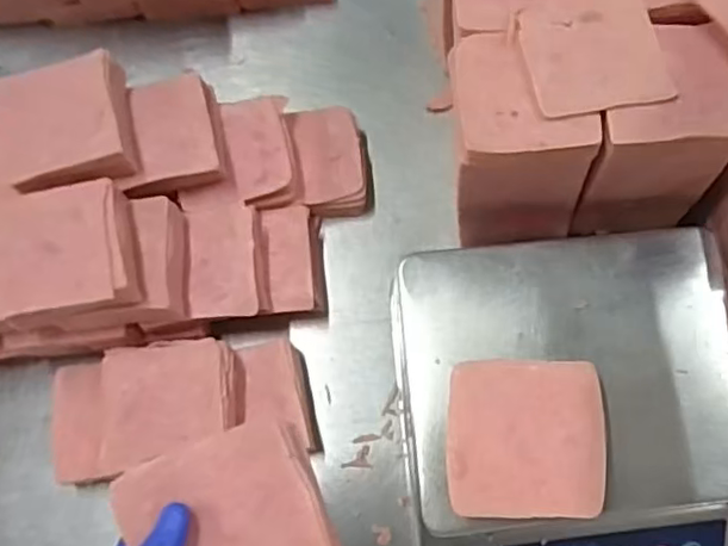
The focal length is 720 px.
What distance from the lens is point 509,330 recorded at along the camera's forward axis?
467mm

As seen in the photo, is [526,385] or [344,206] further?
[344,206]

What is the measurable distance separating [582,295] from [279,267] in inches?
9.88

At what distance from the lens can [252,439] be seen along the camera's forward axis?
39.8cm

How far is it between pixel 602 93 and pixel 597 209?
0.121 meters

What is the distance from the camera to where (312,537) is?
15.20 inches

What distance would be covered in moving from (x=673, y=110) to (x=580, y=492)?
0.245 meters

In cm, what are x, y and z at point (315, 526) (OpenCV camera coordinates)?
(-2.5, 13.6, 38.8)

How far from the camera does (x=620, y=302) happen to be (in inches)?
18.20

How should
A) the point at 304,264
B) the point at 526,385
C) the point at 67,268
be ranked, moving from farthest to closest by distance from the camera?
the point at 304,264, the point at 67,268, the point at 526,385

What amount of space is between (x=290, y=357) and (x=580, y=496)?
264mm

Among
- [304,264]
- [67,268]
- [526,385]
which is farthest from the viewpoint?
[304,264]

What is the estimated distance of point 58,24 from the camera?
0.747 metres

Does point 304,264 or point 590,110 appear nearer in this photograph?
point 590,110

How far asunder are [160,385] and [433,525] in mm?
235

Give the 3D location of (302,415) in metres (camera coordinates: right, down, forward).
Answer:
(-0.046, 0.111, 0.565)

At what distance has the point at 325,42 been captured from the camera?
71.4cm

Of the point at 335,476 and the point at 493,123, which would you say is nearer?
the point at 493,123

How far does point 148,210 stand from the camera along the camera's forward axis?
0.568 meters

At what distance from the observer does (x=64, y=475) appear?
0.564 meters

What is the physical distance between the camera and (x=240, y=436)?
399mm

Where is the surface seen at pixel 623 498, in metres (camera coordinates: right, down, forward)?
(0.164, 0.143, 0.430)

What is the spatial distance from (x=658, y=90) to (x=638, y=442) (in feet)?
0.743
